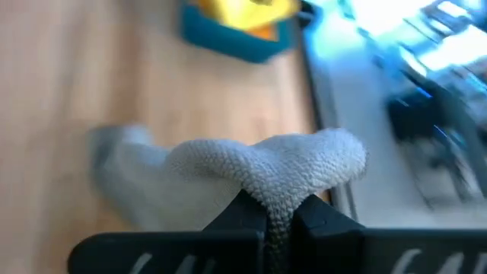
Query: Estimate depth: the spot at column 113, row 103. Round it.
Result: 29cm
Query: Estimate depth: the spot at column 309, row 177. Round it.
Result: 9cm
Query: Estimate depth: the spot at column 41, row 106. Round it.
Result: 25cm
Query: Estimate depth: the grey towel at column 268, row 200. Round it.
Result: 7cm
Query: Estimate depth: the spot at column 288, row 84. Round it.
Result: 48cm
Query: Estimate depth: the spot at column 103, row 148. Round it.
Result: 27cm
